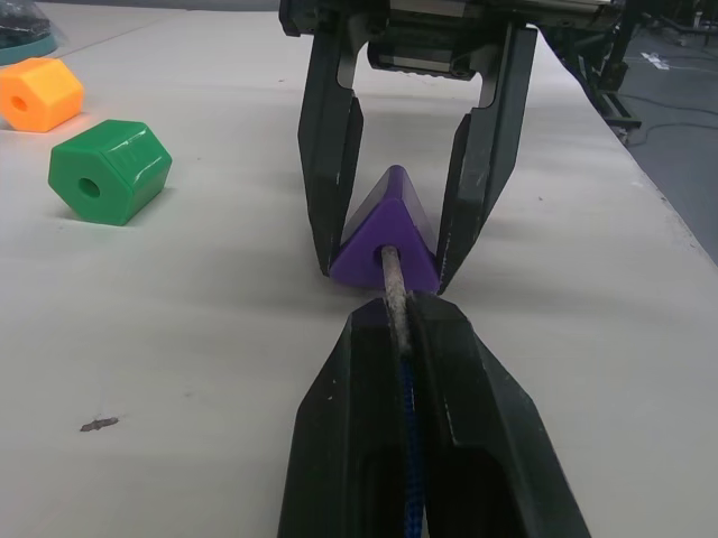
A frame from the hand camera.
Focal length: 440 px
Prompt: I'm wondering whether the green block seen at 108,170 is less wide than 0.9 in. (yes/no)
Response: No.

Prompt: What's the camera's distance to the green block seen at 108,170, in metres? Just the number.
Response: 0.15

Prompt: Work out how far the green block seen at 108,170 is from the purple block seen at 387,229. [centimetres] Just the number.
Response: 10

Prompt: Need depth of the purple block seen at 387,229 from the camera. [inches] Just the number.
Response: 5

